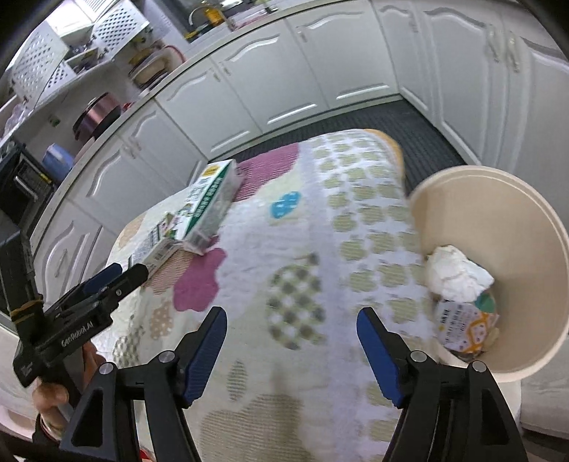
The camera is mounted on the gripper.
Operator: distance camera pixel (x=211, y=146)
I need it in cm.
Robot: 145.7
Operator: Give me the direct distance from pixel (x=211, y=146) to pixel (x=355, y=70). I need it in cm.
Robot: 105.6
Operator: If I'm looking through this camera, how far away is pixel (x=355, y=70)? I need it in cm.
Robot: 100.9
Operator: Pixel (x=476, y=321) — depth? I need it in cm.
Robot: 24.4
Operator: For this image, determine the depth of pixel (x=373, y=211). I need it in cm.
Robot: 17.3
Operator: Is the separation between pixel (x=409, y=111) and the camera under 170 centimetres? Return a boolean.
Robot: True
